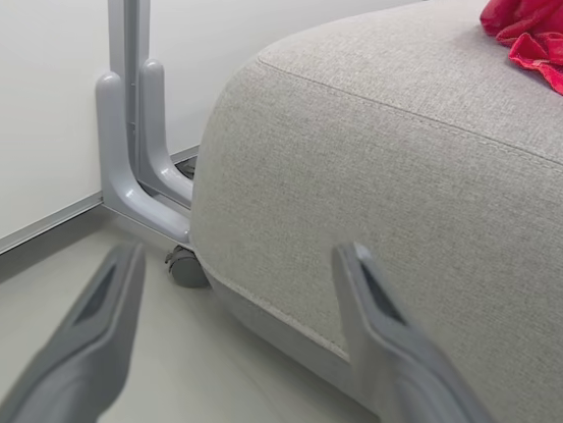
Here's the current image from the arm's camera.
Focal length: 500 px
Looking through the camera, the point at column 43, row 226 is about 61.3cm away.
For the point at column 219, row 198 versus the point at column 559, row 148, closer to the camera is the point at column 559, row 148.
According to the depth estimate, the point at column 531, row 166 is 32.0cm from the camera.
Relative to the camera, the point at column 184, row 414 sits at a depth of 50.0cm.
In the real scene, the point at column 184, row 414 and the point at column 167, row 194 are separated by 33.4cm, point to point.
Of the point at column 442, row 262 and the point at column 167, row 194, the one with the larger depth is the point at column 167, row 194.
